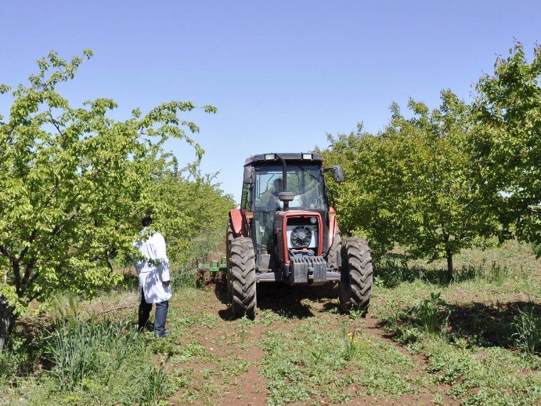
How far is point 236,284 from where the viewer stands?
24.8 ft

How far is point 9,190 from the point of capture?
468 centimetres

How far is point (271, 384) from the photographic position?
537 centimetres

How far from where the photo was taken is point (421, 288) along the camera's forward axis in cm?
1020

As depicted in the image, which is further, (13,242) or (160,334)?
(160,334)

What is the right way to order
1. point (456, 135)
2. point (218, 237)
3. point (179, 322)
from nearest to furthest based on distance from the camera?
point (179, 322)
point (456, 135)
point (218, 237)

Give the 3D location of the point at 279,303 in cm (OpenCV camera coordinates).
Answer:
(16, 179, 891)

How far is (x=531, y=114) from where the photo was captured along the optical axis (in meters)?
5.88

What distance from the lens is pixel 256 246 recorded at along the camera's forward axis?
8.78m

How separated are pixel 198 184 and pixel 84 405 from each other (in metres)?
11.9

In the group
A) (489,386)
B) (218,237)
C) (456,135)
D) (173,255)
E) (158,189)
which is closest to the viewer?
(489,386)

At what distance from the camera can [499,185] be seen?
658 centimetres

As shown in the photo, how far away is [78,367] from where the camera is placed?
5162 mm

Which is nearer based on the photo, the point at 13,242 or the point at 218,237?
the point at 13,242

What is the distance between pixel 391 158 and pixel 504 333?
5.18 meters

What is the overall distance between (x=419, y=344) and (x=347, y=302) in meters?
1.65

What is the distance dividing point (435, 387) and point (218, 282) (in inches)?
273

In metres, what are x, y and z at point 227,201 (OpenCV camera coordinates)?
(-2.33, -0.10, 27.43)

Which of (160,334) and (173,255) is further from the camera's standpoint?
(173,255)

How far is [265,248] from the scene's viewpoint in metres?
8.71

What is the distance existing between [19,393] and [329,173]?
1100 centimetres

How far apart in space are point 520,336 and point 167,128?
5209mm

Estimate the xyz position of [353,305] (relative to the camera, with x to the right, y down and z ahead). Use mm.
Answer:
(1318, 1618, 7867)
